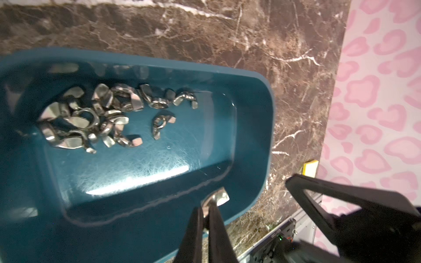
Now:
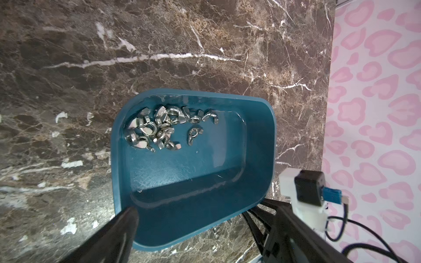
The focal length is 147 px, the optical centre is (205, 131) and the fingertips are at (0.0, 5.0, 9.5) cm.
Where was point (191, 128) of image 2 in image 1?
[156, 115]
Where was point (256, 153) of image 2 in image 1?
[249, 144]
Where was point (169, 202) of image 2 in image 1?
[130, 214]
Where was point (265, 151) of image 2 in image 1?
[260, 140]
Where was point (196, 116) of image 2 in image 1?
[161, 98]
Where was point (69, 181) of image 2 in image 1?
out of view
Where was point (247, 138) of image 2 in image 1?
[237, 126]
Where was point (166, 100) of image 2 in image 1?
[108, 73]
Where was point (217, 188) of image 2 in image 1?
[197, 190]
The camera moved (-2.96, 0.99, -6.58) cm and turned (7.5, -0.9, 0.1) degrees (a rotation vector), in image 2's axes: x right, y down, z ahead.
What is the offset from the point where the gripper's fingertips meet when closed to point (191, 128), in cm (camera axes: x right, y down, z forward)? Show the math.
Same point in image 1: (156, 115)
Lens distortion: small
Corrected for the turn = (156, 115) rotated by (-7.5, 0.9, -0.1) degrees = (159, 134)
Parallax in x = 159 - 191 = -32 px
Pixels from centre = 159 - 205 = -46 px
Depth = (focal length * move right - pixels from centre * move ahead) / parallax = (147 * (-2.96) - (-46) * (-6.58)) / (-32) = (-435.12 - 302.68) / (-32) = -737.8 / (-32) = 23.1 cm
Right of the camera = (x - centre x) * depth / focal length = (191 - 205) * 23.1 / 147 = -2.2 cm
Down from the camera = (y - centre y) * depth / focal length = (128 - 131) * 23.1 / 147 = -0.5 cm
Offset = (right, down, depth) - fingertips = (-2.2, -0.5, 23.1) - (0.0, 5.0, 9.5) = (-2.2, -5.5, 13.6) cm
Between the fingers? no
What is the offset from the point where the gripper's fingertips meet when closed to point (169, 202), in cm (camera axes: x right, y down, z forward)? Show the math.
Same point in image 1: (130, 214)
Lens distortion: small
Corrected for the turn = (130, 214) rotated by (-7.5, 0.9, -0.1) degrees = (127, 241)
Parallax in x = 127 - 169 = -42 px
Pixels from centre = 127 - 205 = -78 px
Depth = (focal length * move right - pixels from centre * move ahead) / parallax = (147 * (-2.96) - (-78) * (-6.58)) / (-42) = (-435.12 - 513.24) / (-42) = -948.36 / (-42) = 22.6 cm
Right of the camera: about -5.5 cm
Down from the camera: about 10.3 cm
Offset = (right, down, depth) - fingertips = (-5.5, 10.3, 22.6) - (0.0, 5.0, 9.5) = (-5.5, 5.3, 13.1) cm
Between the fingers? no
